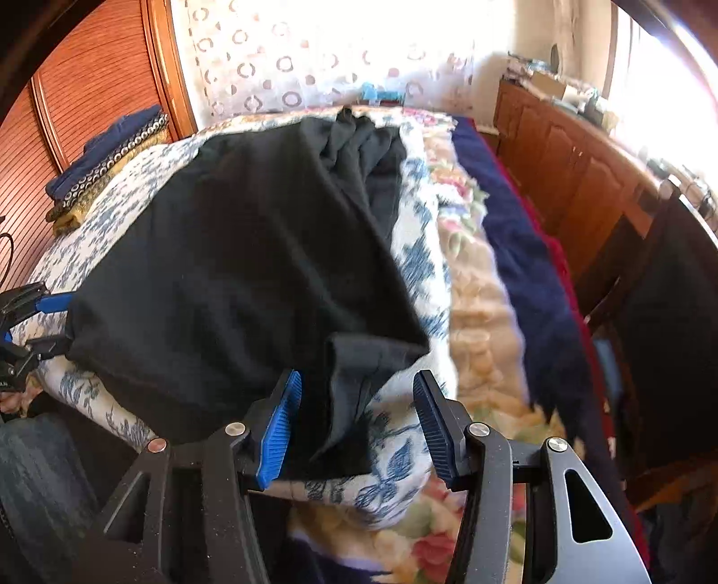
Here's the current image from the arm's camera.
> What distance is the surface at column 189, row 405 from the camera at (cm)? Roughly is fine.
About 12 cm.
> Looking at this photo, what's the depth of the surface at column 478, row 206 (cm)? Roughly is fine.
63 cm or so.
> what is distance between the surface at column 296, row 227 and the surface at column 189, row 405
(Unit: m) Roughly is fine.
About 0.12 m.
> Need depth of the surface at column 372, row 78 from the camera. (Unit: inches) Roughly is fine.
56 in, roughly.
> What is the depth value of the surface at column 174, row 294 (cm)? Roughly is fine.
16 cm, roughly.
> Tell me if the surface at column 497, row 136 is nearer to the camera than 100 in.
Yes.
